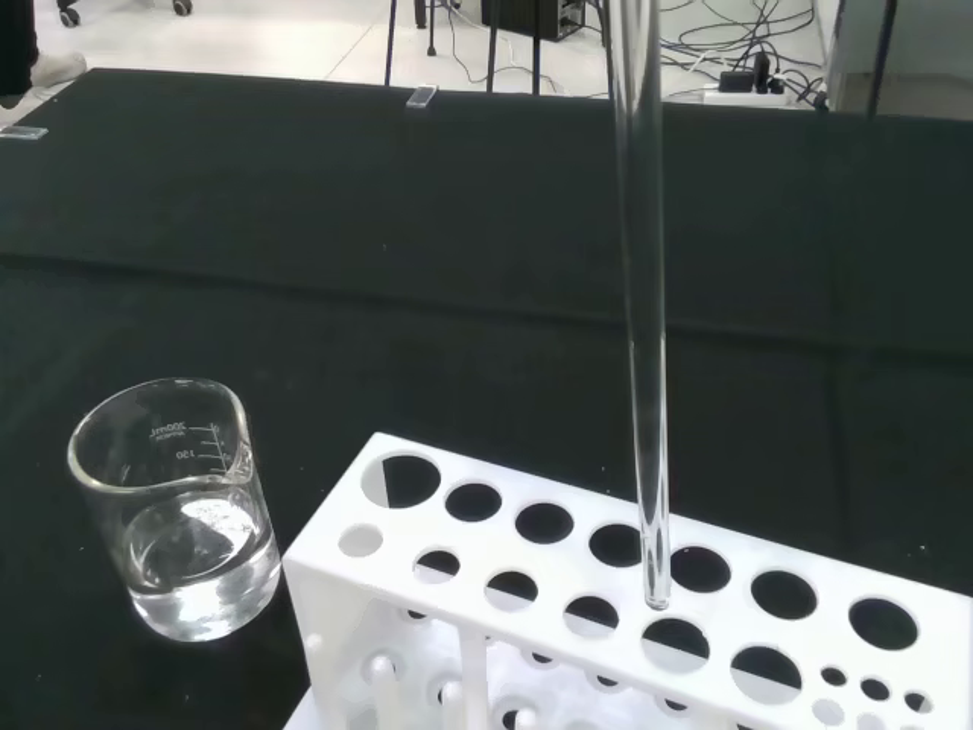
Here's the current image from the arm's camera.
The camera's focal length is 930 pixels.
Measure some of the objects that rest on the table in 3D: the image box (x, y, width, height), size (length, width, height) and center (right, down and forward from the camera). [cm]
- glass beaker: [67, 379, 213, 263]; [6.7, 6.6, 9.9]; [-13.0, 6.6, 40.7] cm

